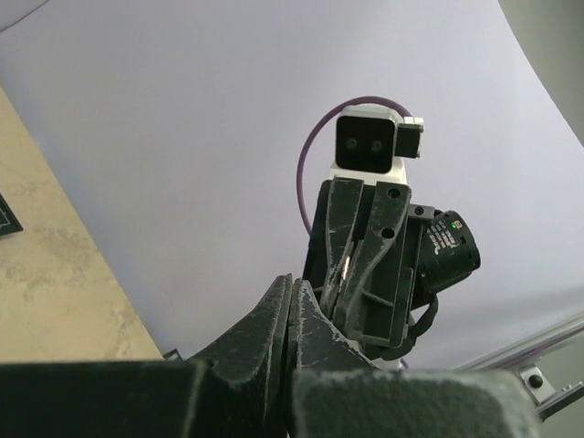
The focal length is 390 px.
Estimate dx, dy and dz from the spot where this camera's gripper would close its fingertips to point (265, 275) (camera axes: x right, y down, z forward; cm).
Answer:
(-5.3, 9.0, 66.4)

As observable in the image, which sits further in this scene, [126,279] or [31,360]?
[126,279]

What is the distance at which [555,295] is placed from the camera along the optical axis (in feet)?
2.314

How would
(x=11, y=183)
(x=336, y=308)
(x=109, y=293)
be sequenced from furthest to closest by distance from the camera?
(x=109, y=293), (x=11, y=183), (x=336, y=308)

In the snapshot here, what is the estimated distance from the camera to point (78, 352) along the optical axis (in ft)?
2.134

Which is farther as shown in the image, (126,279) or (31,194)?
(126,279)

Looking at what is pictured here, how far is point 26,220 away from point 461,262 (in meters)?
0.703

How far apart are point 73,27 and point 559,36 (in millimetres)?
2124

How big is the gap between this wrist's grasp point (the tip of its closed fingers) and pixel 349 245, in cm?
9.0

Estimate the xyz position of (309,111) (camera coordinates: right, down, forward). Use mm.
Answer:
(36, -208, 763)

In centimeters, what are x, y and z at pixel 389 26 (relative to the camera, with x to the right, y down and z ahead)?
(18.3, -36.2, 72.5)

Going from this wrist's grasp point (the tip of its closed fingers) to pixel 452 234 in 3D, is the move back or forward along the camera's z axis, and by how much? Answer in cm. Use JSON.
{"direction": "forward", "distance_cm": 16.4}

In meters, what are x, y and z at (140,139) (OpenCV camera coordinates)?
(-0.307, -0.163, 0.817)

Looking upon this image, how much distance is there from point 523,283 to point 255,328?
772 mm

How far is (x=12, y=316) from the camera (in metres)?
0.583

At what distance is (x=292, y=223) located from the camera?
2.598 ft

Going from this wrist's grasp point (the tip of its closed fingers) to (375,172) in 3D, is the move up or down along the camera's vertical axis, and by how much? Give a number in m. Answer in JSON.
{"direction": "up", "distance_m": 0.060}

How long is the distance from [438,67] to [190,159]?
0.515m

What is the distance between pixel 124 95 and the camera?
0.811m

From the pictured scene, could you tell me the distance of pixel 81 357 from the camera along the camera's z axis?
650mm

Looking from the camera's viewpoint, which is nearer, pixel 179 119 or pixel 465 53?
pixel 465 53

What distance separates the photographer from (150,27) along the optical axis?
0.786m

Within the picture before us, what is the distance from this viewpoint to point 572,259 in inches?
27.44

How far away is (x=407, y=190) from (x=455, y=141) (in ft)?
1.797

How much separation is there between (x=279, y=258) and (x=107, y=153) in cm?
41.8

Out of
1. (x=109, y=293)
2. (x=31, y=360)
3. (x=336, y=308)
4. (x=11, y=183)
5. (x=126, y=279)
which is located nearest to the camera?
(x=336, y=308)

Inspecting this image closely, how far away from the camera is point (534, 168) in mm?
707
